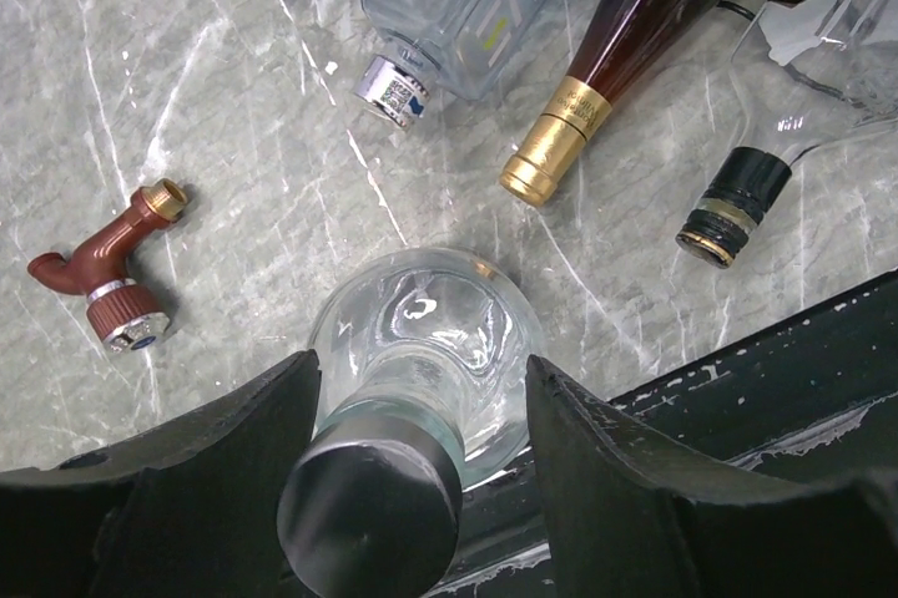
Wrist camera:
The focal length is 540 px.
(1) If I wanted my jaws lined up with the brown tap seen at (127, 318), how far would I slide sideways? Report lengths in centimeters. A rough figure will do.
Solution: Just about 18 cm to the left.
(2) If I wanted my jaws lined up with the amber bottle seen at (637, 25), how far would I slide sideways? Report lengths in centimeters. A rough figure will do.
Solution: Just about 10 cm to the right.
(3) If I wanted my jaws lined up with the gold cap seen at (575, 112), how far would I slide sideways? Report lengths in centimeters. A rough figure will do.
Solution: Just about 7 cm to the right.
(4) How far to go forward till I'm level with the amber bottle seen at (637, 25)? Report lengths in centimeters. A rough figure will do.
Solution: Roughly 19 cm ahead of the tips.
(5) In gripper-forward terms, how far away is the gold cap seen at (575, 112) from the tips? Report lengths in centimeters. A rough figure will do.
Solution: About 16 cm.
(6) In the direction the gripper is pointing, how far off is the brown tap seen at (127, 318)? Report lengths in centimeters. A rough figure will do.
Solution: 10 cm more.
